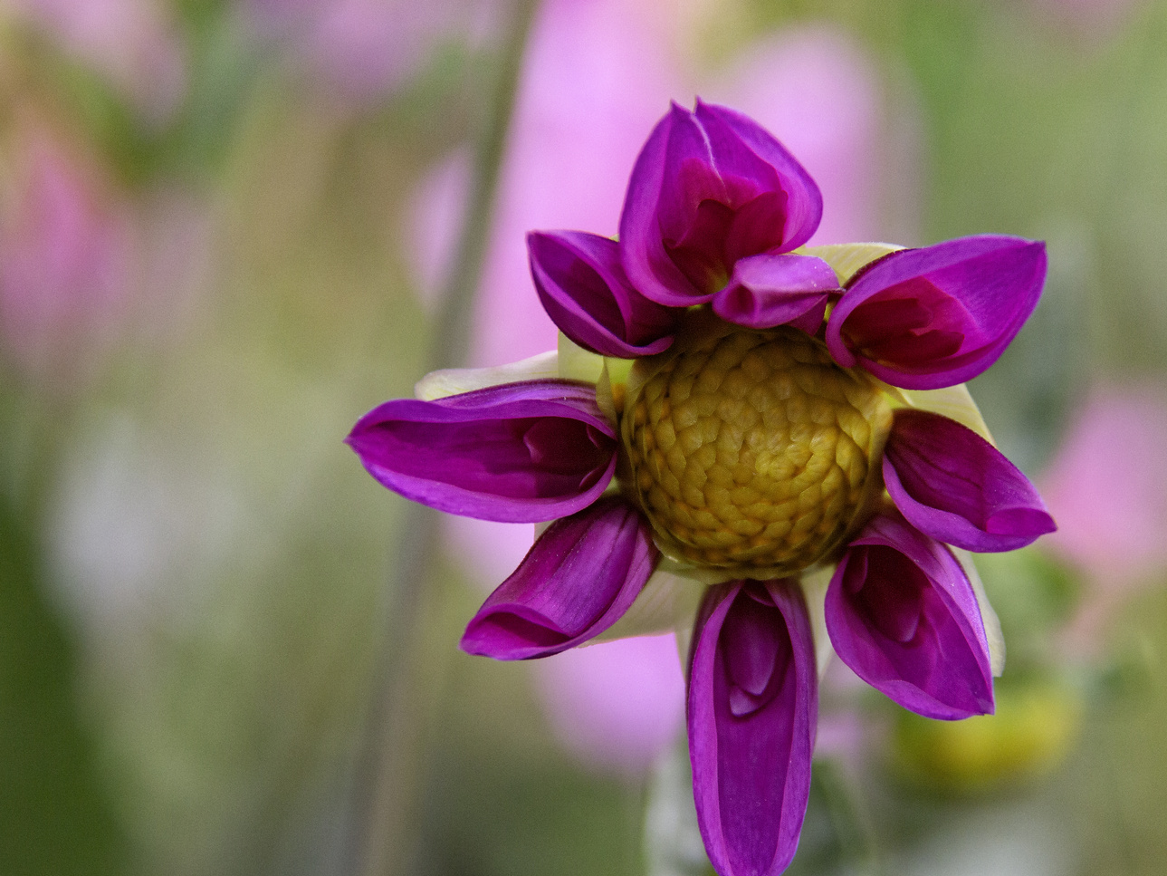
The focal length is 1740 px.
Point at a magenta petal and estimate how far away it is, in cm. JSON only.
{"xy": [752, 726], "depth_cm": 13.0}
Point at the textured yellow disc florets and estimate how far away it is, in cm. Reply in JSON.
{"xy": [751, 450], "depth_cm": 13.2}
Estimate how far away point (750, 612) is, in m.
0.136
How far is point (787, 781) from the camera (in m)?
0.124
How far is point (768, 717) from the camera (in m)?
0.130
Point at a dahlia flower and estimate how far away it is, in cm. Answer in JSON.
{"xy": [741, 462], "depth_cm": 13.2}
